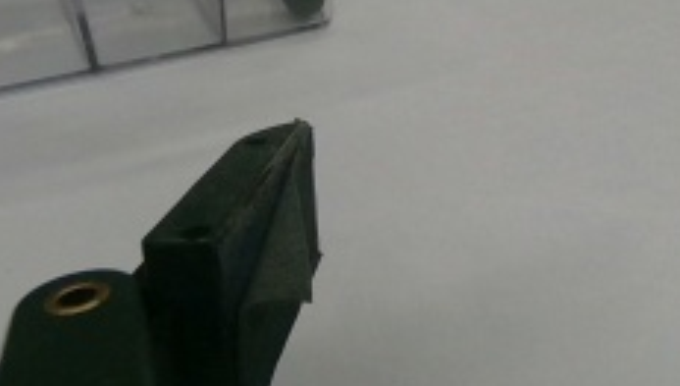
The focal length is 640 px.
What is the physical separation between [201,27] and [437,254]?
0.110m

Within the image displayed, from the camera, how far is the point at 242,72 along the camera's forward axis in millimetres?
225

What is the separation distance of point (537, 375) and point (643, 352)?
0.106ft

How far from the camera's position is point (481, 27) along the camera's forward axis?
25.3cm

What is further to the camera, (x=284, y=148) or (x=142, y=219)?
(x=142, y=219)

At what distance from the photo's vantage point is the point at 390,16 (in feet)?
0.828

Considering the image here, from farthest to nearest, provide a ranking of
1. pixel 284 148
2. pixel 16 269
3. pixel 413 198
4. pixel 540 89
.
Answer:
pixel 540 89 > pixel 413 198 > pixel 16 269 > pixel 284 148

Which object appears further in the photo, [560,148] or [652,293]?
[560,148]

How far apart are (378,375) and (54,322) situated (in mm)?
103

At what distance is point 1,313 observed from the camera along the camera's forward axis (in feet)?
0.546

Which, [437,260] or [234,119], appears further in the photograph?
[234,119]

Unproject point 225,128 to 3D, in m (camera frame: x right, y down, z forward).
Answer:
(-0.035, -0.021, 0.208)

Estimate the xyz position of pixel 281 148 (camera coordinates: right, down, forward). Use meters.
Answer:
(-0.008, -0.006, 0.093)

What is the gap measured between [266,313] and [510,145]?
147 millimetres

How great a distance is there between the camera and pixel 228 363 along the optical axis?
0.076m

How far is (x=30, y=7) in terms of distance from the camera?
7.65 inches

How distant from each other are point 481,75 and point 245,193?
0.565 ft

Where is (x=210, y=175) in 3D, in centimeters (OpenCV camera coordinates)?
(-1.6, -0.2, 8.7)

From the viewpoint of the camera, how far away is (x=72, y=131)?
203mm

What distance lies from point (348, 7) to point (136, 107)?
91 mm

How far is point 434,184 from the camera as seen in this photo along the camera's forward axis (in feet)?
0.653

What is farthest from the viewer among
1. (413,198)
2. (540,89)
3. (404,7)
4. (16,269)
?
(404,7)

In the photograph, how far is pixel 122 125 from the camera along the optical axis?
20.6 centimetres
